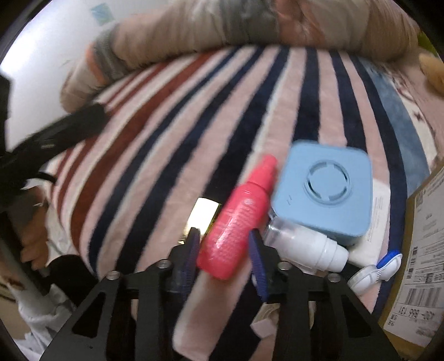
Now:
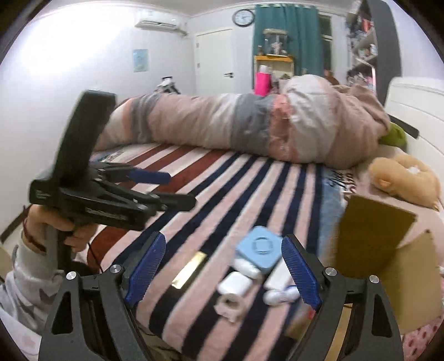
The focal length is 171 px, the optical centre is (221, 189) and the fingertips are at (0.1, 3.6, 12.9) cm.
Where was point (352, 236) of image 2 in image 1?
out of view
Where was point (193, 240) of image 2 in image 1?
[191, 175]
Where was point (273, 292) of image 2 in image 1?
[366, 271]
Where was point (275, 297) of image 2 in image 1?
[372, 281]
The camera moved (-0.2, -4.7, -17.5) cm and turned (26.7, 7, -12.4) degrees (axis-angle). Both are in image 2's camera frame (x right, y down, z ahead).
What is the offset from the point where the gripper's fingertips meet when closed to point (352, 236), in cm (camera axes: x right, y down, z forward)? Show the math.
Same point in image 1: out of view, so can't triangulate
Depth by eye: about 20.3 cm
Right of the camera: about 20.6 cm
Down from the camera: about 7.4 cm
Offset = (right, down, depth) - fingertips = (20.6, 7.4, 20.3) - (0.1, 3.6, 12.9) = (20.5, 3.8, 7.4) cm
Would the fingertips close on that exact spot? no
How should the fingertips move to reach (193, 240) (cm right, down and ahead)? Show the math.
Same point in image 1: (191, 175)
Lens distortion: small
Corrected for the turn = (191, 175) rotated by (-26.7, -7, 12.4) degrees = (161, 249)
Shift in x = 161 - 193 = -32 px
Pixels from centre = 161 - 221 = -60 px
Depth = (focal length * move right - pixels from centre * move ahead) / shift = (171 * (-0.2) - (-60) * (-17.5)) / (-32) = (-34.2 - 1050) / (-32) = -1084.2 / (-32) = 33.9 cm
Right of the camera: about -5.8 cm
Down from the camera: about 10.4 cm
Offset = (right, down, depth) - fingertips = (-5.8, 10.4, 33.9) - (0.1, 3.6, 12.9) = (-5.9, 6.8, 21.0) cm
Would the fingertips close on that exact spot? no
